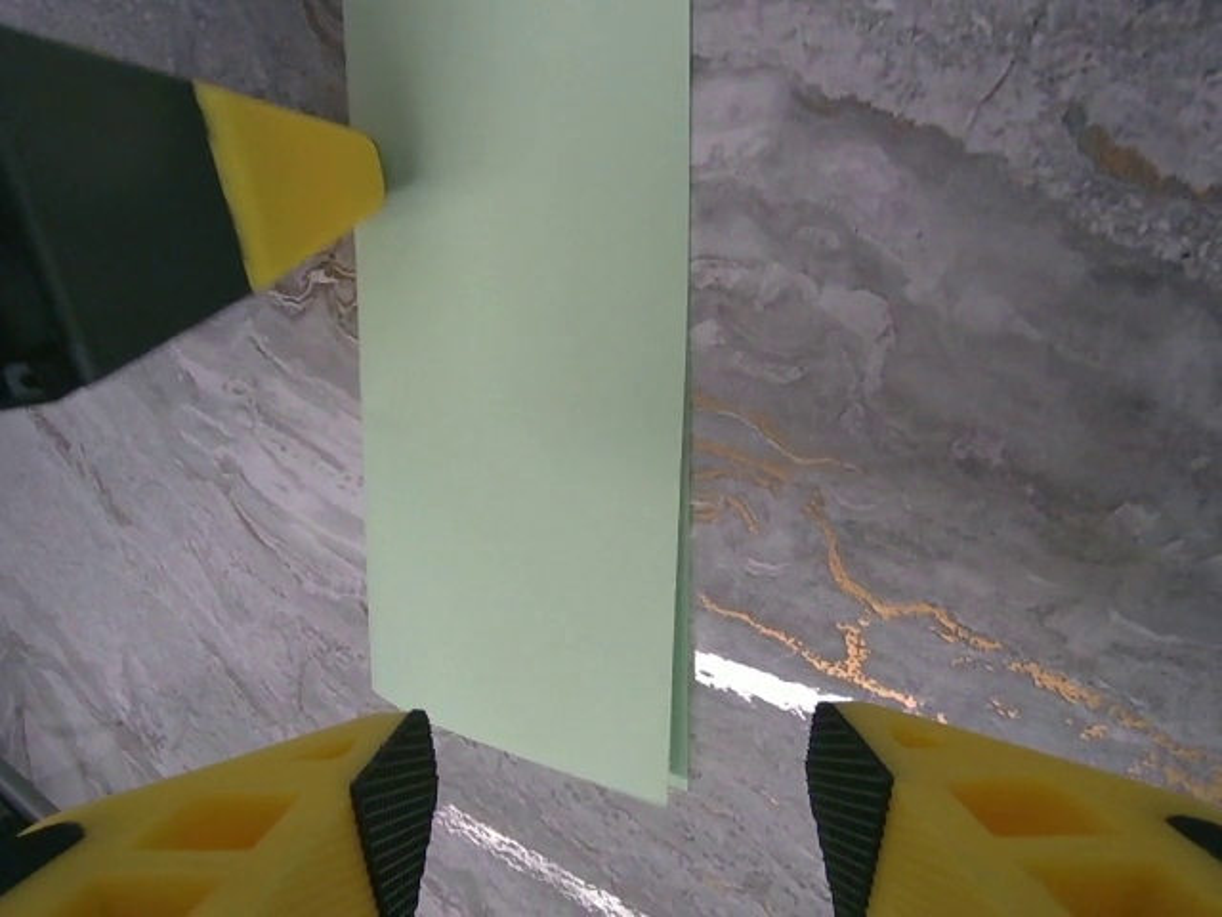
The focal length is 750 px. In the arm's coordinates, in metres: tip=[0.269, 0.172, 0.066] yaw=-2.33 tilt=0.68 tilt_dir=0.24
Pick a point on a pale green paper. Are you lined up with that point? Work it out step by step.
Pale green paper: at (524, 253)
Going straight down, the gripper lands at: (786, 625)
Offset right in the image: about -0.058 m
Offset up in the image: about 0.074 m
Image right, in the arm's axes = (cos(yaw), sin(yaw)) = (cos(-2.33), sin(-2.33)) = (-0.688, -0.725)
Image up, in the arm's axes = (-sin(yaw), cos(yaw)) = (0.725, -0.688)
Move = offset right * image right + offset up * image up = -0.058 * (-0.688, -0.725) + 0.074 * (0.725, -0.688) = (0.094, -0.009) m
Goal = tip + move = (0.269, 0.172) + (0.094, -0.009) = (0.363, 0.163) m
Length of the move = sqrt(0.094^2 + (-0.009)^2) = 0.094 m
Lined up (within 0.02 m)? 0.094 >= 0.02, so no
